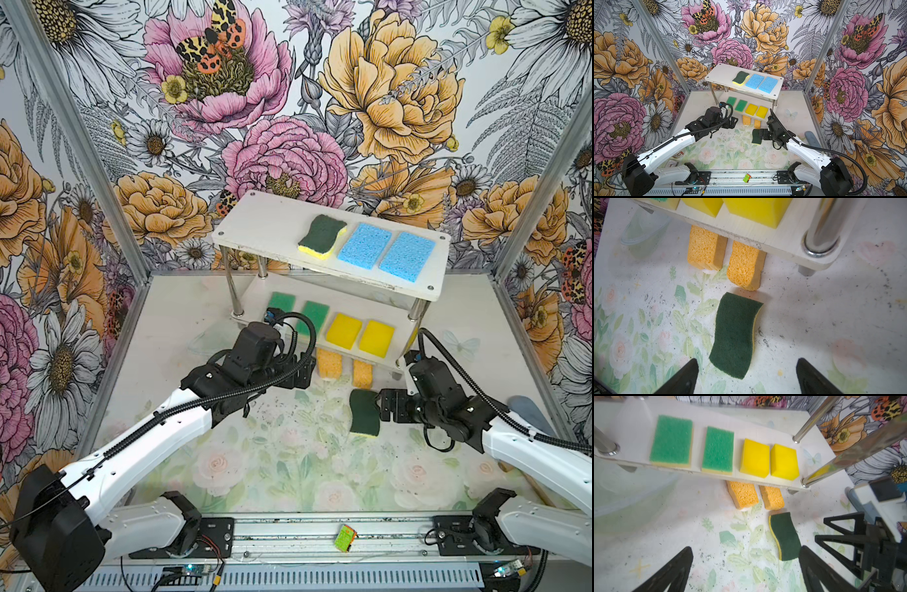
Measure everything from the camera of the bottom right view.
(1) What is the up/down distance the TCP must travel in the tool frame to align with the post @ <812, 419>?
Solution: Up by 4.6 inches
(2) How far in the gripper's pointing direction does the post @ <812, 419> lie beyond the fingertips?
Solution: Approximately 12.1 inches
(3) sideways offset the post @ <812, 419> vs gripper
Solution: Right by 7.8 inches
